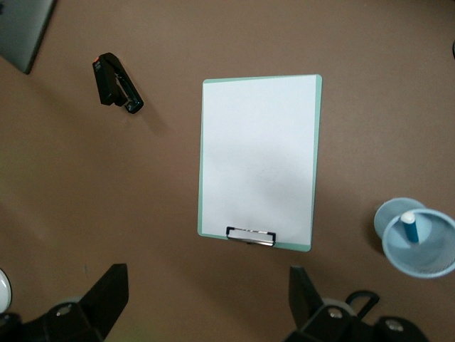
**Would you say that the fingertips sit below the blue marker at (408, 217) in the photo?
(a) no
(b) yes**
(b) yes

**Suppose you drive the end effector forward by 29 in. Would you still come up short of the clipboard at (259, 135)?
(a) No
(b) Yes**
(a) No

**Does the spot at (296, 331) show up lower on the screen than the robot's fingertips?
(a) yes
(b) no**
(a) yes

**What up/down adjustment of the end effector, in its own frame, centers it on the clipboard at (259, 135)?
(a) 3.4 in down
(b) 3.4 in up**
(b) 3.4 in up

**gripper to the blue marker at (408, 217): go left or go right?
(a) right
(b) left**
(a) right

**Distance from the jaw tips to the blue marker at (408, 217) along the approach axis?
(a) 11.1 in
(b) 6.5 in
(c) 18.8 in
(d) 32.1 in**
(b) 6.5 in

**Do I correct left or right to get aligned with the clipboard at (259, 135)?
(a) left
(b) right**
(b) right

